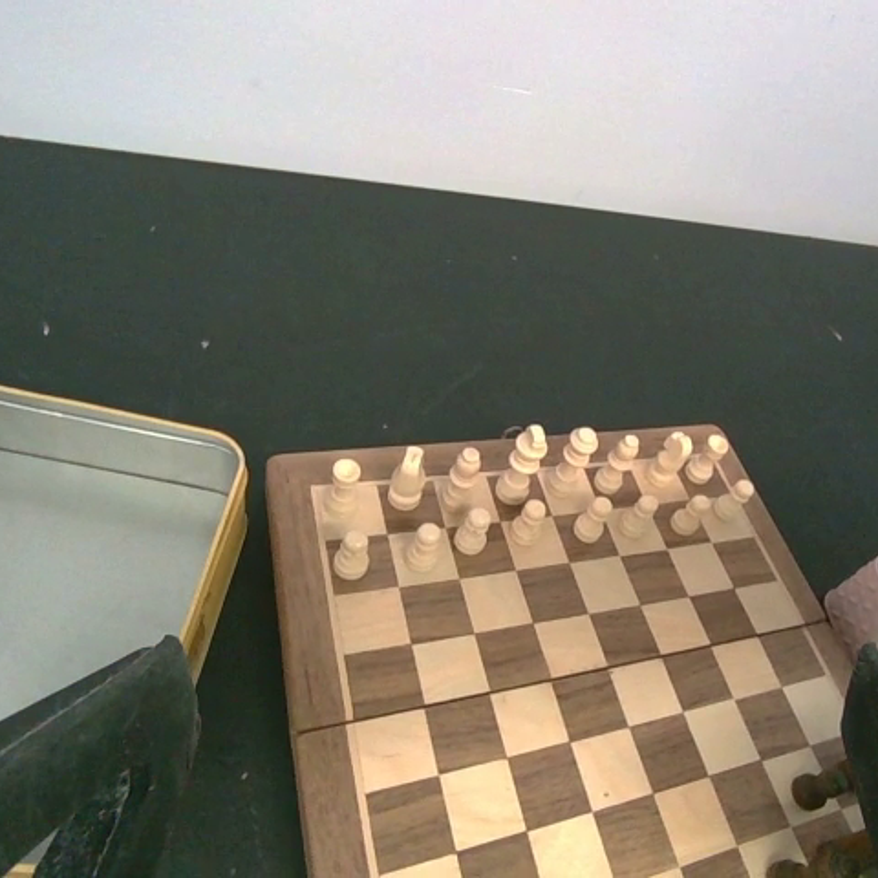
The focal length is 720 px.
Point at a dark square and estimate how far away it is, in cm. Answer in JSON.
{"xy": [408, 814], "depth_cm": 28.4}
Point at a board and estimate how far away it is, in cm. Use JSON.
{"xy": [692, 644], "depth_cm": 36.8}
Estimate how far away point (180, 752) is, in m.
0.092
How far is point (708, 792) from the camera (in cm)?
32.3
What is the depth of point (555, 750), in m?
0.316
